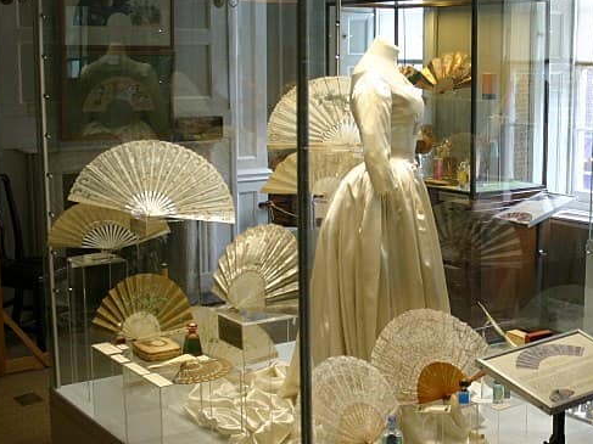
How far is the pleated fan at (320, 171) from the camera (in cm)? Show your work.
Edges: (262, 190), (361, 158)
Physical size ≈ 33.4 cm
Size in pixels = √((361 − 262)² + (190 − 158)²) = 104 px
Focal length ≈ 980 px
Distance from the camera = focal length × physical size ÷ size in pixels = 980 × 33.4 ÷ 104 = 314.7 cm
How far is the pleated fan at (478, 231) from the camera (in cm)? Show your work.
Edges: (438, 234), (519, 235)
Physical size ≈ 33.5 cm
Size in pixels = √((519 − 438)² + (235 − 234)²) = 81 px
Distance from the camera = focal length × physical size ÷ size in pixels = 980 × 33.5 ÷ 81 = 405.3 cm
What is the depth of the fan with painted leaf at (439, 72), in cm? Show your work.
Edges: (410, 81), (471, 63)
Physical size ≈ 25.4 cm
Size in pixels = √((471 − 410)² + (81 − 63)²) = 64 px
Distance from the camera = focal length × physical size ÷ size in pixels = 980 × 25.4 ÷ 64 = 388.9 cm
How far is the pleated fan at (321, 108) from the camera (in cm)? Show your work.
Edges: (267, 128), (357, 128)
Physical size ≈ 28.7 cm
Size in pixels = 357 − 267 = 90 px
Distance from the camera = focal length × physical size ÷ size in pixels = 980 × 28.7 ÷ 90 = 312.5 cm
